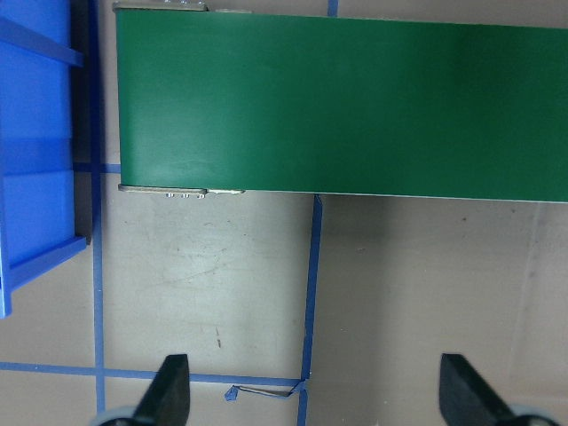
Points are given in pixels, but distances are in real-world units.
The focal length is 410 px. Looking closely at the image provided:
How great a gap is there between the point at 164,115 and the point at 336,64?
156mm

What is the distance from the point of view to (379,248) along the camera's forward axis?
0.455m

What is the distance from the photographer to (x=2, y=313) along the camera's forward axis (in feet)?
1.042

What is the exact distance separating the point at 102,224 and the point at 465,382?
1.361ft

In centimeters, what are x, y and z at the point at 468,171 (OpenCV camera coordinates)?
(16.4, -3.9, 37.0)

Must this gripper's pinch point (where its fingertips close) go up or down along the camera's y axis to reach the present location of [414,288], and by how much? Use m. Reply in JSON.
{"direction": "down", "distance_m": 0.026}

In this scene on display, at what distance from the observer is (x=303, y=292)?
463 millimetres

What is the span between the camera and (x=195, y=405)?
0.487 metres

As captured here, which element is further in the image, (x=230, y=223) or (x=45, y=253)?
(x=230, y=223)

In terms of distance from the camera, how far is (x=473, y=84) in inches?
14.13

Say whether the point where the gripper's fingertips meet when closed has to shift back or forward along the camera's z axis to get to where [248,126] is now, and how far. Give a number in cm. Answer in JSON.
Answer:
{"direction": "forward", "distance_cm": 20.3}

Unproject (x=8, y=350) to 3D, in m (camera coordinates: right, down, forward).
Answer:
(-0.322, 0.157, 0.475)

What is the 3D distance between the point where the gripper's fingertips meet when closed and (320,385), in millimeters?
355

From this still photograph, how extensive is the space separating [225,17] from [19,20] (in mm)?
161

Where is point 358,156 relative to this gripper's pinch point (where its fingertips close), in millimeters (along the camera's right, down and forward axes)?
(52, -109, 207)

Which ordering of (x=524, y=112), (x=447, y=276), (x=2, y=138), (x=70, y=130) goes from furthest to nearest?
(x=447, y=276) → (x=70, y=130) → (x=524, y=112) → (x=2, y=138)

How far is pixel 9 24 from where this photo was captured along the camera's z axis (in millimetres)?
302

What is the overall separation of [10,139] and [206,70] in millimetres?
166

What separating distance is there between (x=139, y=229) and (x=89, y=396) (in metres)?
0.214

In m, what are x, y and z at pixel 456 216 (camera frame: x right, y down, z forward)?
(0.185, 0.002, 0.448)

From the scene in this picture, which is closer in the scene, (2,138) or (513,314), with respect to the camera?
(2,138)

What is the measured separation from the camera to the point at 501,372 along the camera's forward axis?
1.579ft

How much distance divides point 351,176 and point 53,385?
42.3 cm

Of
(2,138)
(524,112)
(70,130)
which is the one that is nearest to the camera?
(2,138)

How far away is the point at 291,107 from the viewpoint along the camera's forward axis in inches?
14.21

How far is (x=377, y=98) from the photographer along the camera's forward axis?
0.360 m
